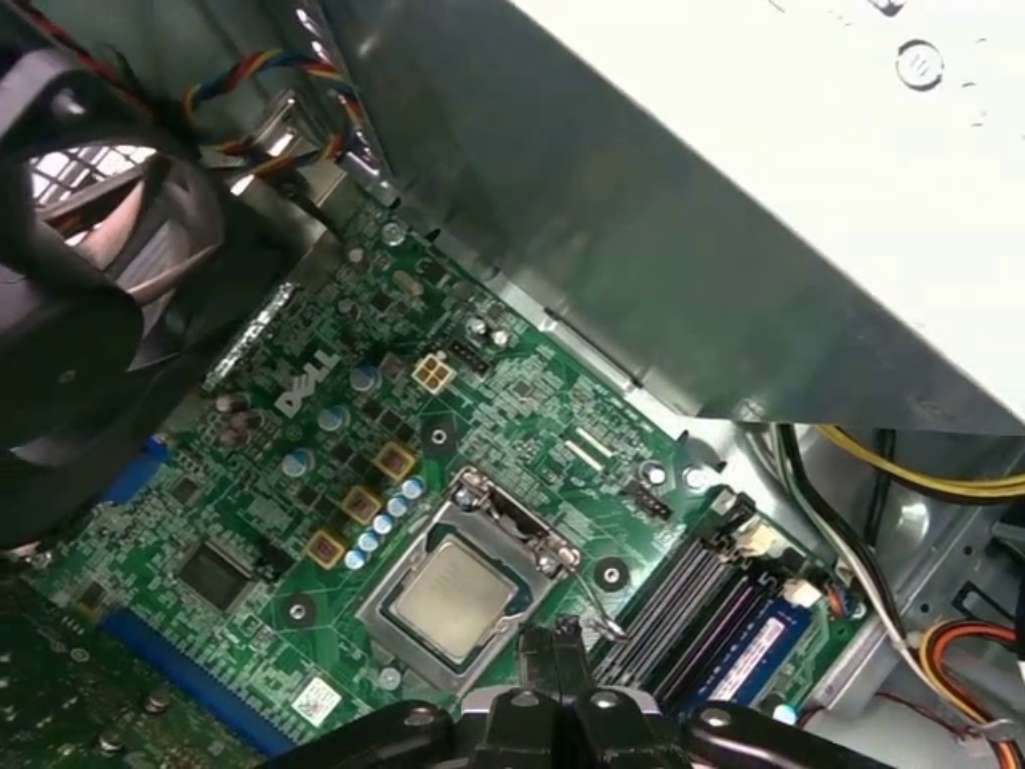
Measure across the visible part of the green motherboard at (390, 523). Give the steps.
Physical size ≈ 16.0 cm
Opposite edges: (240, 697), (550, 340)
Size in the image = sqrt((550 - 240)^2 + (697 - 340)^2) = 473 px
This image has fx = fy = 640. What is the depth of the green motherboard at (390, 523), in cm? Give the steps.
Distance = focal length * physical size / size in the image = 640 * 16.0 / 473 = 21.6 cm
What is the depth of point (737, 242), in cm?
9.0
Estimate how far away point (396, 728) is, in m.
0.096
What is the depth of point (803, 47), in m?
0.078
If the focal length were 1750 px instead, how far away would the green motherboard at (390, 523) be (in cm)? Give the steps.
Distance = focal length * physical size / size in the image = 1750 * 16.0 / 473 = 59.2 cm
